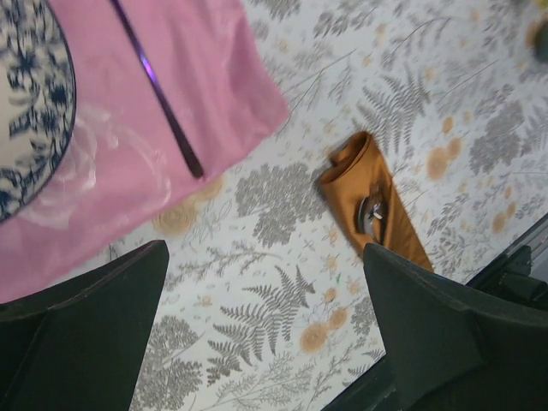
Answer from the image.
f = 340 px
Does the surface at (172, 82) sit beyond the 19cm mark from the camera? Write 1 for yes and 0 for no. 1
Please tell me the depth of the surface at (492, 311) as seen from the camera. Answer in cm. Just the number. 7.4
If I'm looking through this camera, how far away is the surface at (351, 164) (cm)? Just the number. 36.3
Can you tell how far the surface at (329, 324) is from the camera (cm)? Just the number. 42.5
